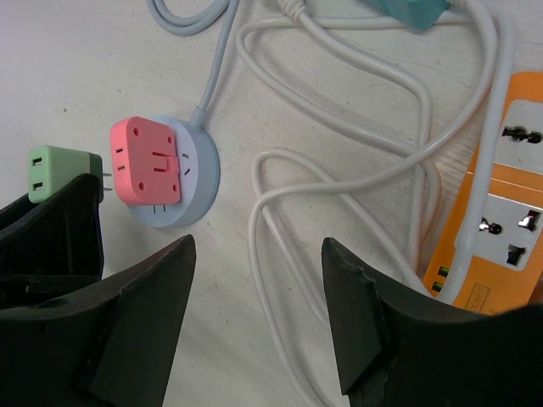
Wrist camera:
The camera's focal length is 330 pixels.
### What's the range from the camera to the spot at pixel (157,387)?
About 0.105 meters from the camera.

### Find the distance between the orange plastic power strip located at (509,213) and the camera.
Estimated at 0.169 meters.

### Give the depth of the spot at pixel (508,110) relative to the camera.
The spot at pixel (508,110) sits about 0.169 meters away.

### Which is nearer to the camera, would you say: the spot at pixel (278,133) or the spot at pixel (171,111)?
That's the spot at pixel (278,133).

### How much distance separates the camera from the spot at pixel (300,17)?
Roughly 0.239 meters.

